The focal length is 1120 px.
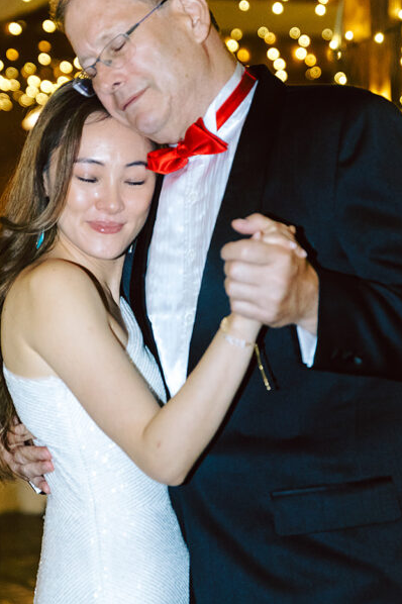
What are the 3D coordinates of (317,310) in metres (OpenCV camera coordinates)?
(0.14, 0.01, 1.35)

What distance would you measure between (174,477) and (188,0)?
0.74 m

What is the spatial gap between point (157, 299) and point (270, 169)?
0.33 m

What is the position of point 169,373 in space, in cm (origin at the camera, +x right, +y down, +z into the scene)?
(-5, 11, 171)

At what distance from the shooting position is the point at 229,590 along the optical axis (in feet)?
5.06

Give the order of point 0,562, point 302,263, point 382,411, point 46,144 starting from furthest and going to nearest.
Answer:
point 0,562 → point 46,144 → point 382,411 → point 302,263

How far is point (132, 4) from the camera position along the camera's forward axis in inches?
66.7

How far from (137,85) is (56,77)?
8497 millimetres

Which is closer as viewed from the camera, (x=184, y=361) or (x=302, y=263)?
(x=302, y=263)

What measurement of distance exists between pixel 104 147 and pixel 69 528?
0.63m

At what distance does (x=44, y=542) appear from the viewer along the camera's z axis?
6.12 feet

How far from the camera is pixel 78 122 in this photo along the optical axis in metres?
1.85

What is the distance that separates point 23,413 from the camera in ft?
6.04

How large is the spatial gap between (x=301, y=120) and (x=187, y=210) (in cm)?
29

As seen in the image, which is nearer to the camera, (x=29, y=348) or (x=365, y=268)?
(x=365, y=268)

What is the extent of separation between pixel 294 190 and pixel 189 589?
2.24 ft

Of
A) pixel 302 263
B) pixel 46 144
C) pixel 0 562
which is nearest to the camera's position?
pixel 302 263

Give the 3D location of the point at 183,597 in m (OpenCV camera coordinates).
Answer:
(-0.03, 0.47, 1.77)

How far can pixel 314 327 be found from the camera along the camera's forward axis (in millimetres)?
1365

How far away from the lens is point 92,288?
1.72 meters

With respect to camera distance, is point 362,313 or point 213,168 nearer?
point 362,313

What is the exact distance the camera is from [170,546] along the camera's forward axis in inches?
70.1

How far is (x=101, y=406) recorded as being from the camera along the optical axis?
5.34ft
